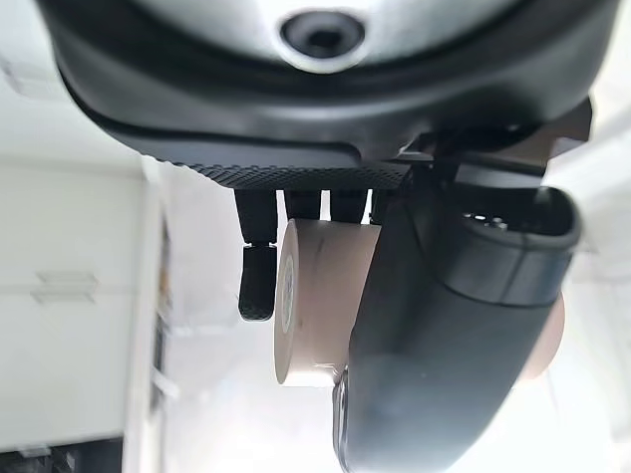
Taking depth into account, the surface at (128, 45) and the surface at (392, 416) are 9.1 centimeters apart.
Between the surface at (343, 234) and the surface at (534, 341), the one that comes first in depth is the surface at (534, 341).
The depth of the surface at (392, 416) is 7.2 centimeters.
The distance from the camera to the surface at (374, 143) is 5.8 centimeters.
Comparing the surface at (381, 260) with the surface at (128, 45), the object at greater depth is the surface at (381, 260).
